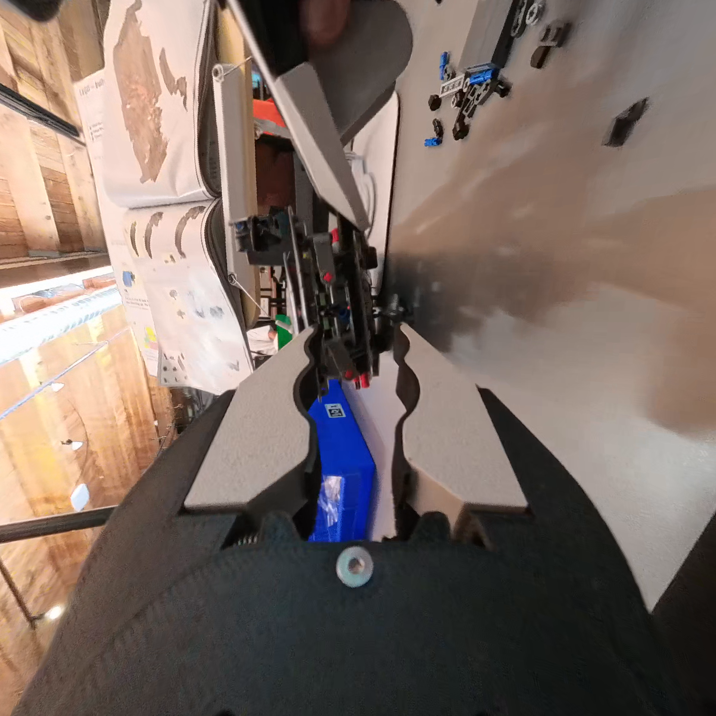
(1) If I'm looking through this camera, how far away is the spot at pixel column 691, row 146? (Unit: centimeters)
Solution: 10.5 centimeters.
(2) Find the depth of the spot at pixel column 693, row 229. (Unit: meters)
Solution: 0.106 meters.
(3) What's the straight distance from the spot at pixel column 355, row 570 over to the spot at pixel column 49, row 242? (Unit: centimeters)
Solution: 524.5 centimeters.
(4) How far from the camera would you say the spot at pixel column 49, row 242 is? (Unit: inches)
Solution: 139.9 inches.
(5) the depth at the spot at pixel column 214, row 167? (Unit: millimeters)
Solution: 329 millimeters.
